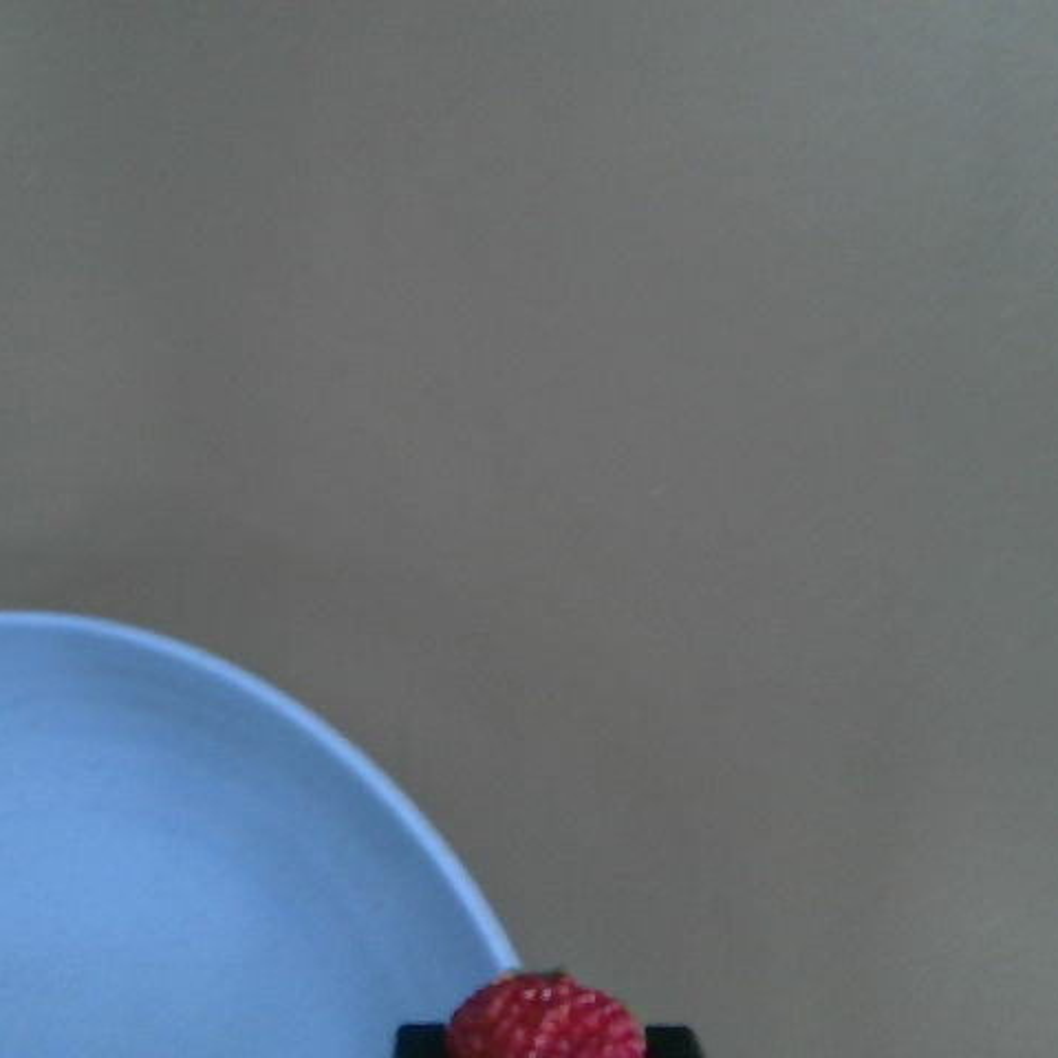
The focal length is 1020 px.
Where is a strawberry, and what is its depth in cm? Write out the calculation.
Location: (525, 1015)
Endpoints: (452, 1015), (631, 1015)
Size in pixels = 631 - 452 = 179 px
Physical size ≈ 2.2 cm
Distance from the camera = focal length * physical size / size in pixels = 1020 * 2.2 / 179 = 12.5 cm
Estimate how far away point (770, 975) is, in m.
0.201
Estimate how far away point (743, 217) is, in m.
0.205
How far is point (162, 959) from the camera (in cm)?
22.4
